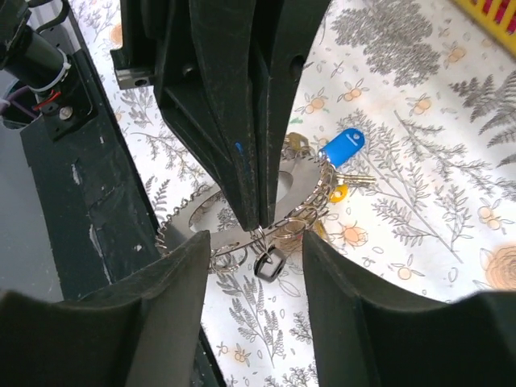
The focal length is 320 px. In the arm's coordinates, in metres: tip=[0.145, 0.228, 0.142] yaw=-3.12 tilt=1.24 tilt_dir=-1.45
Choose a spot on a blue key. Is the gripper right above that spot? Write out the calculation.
Blue key: pixel (350, 141)
Spot straight below the gripper: (275, 252)
Offset right in the picture ≈ 0.051 m
Offset up in the picture ≈ 0.102 m
Picture right, in the arm's axes = (cos(yaw), sin(yaw)) = (cos(-3.12), sin(-3.12)) = (-1.000, -0.022)
Picture up, in the arm's axes = (-sin(yaw), cos(yaw)) = (0.022, -1.000)
Move = offset right * picture right + offset up * picture up = 0.051 * (-1.000, -0.022) + 0.102 * (0.022, -1.000) = (-0.049, -0.103) m
New position = tip + move = (0.145, 0.228) + (-0.049, -0.103) = (0.096, 0.125) m
Length of the move = sqrt((-0.049)^2 + (-0.103)^2) = 0.114 m
Lined up (within 0.02 m)? 0.114 >= 0.02, so no
